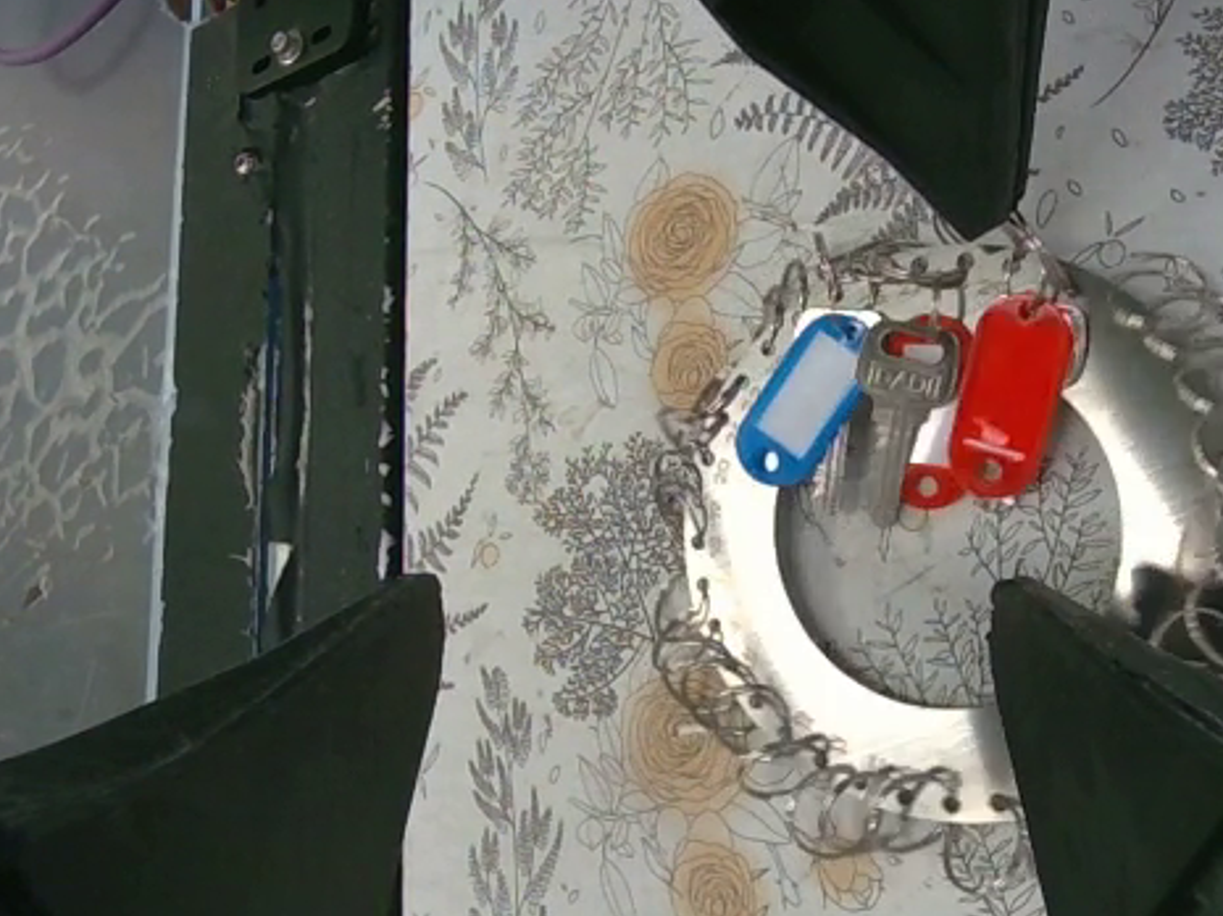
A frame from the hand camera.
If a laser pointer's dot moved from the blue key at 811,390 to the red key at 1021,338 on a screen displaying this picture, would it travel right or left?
Right.
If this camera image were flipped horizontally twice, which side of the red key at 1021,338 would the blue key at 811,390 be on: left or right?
Left.
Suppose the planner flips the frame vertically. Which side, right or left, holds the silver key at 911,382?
Right.
